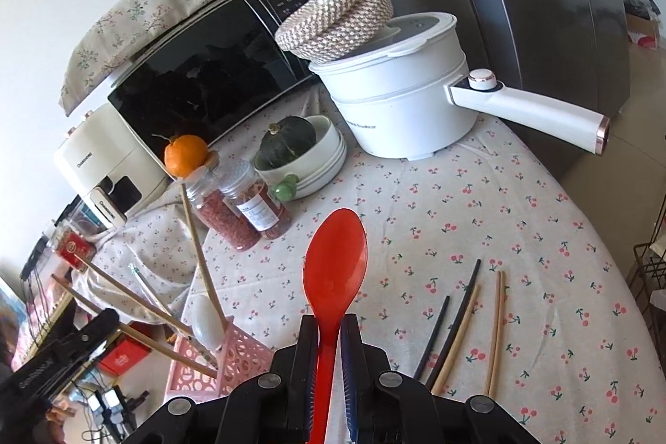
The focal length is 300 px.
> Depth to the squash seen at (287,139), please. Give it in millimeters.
Close to 435 mm.
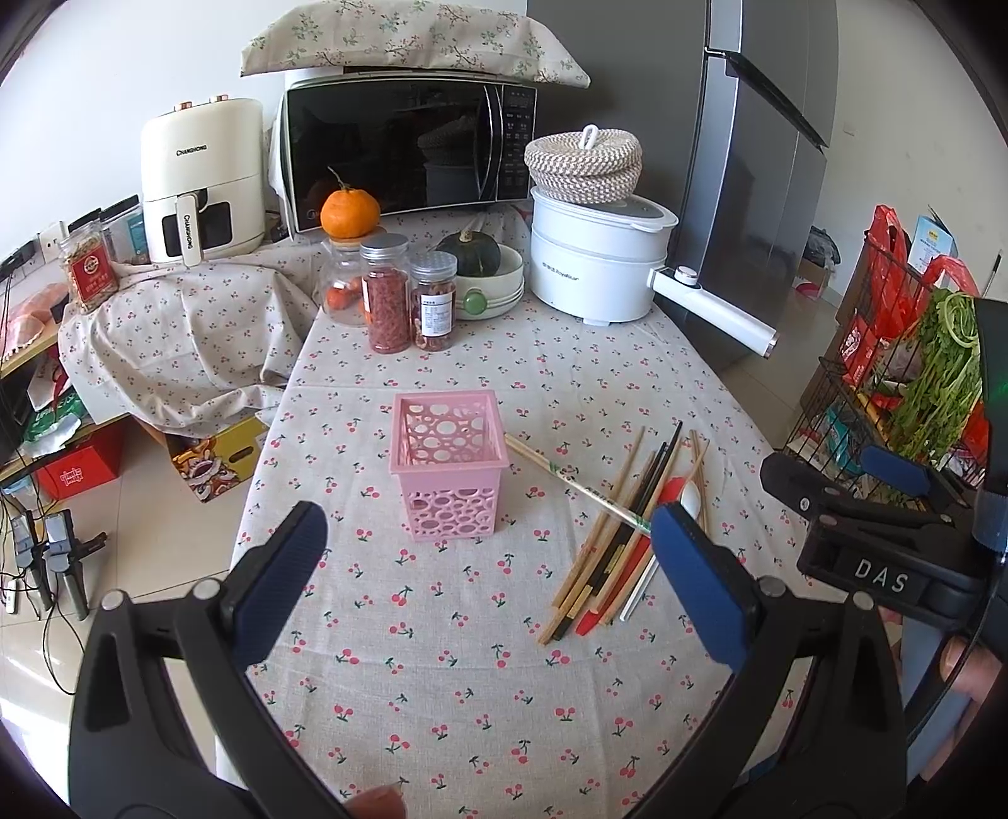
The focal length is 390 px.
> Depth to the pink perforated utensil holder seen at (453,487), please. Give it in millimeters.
Close to 256 mm.
